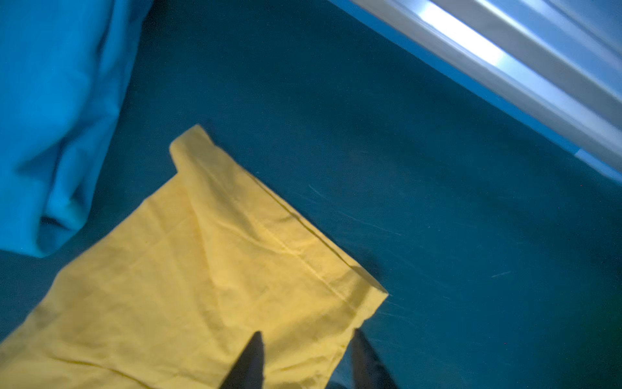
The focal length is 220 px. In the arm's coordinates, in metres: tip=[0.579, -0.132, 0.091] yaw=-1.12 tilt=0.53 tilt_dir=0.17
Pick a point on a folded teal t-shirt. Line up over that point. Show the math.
Folded teal t-shirt: at (50, 117)
Going straight down, the gripper lands at: (289, 274)
Offset right in the image: about -0.135 m
Offset up in the image: about 0.094 m
Image right, in the arm's axes = (cos(yaw), sin(yaw)) = (cos(-1.12), sin(-1.12)) = (0.436, -0.900)
Image up, in the arm's axes = (-sin(yaw), cos(yaw)) = (0.900, 0.436)
Move = offset right * image right + offset up * image up = -0.135 * (0.436, -0.900) + 0.094 * (0.900, 0.436) = (0.026, 0.162) m
Goal = tip + move = (0.579, -0.132) + (0.026, 0.162) = (0.605, 0.030) m
Distance to move = sqrt(0.026^2 + 0.162^2) = 0.164 m
Lined up before moving (within 0.02 m)? 0.164 >= 0.02, so no
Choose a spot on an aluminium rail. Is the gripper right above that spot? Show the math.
Aluminium rail: at (504, 66)
Going straight down, the gripper lands at: (289, 274)
Offset right in the image: about 0.181 m
Offset up in the image: about 0.163 m
Image right, in the arm's axes = (cos(yaw), sin(yaw)) = (cos(-1.12), sin(-1.12)) = (0.436, -0.900)
Image up, in the arm's axes = (-sin(yaw), cos(yaw)) = (0.900, 0.436)
Move = offset right * image right + offset up * image up = 0.181 * (0.436, -0.900) + 0.163 * (0.900, 0.436) = (0.226, -0.092) m
Goal = tip + move = (0.579, -0.132) + (0.226, -0.092) = (0.805, -0.224) m
Distance to move = sqrt(0.226^2 + (-0.092)^2) = 0.244 m
Lined up (within 0.02 m)? 0.244 >= 0.02, so no
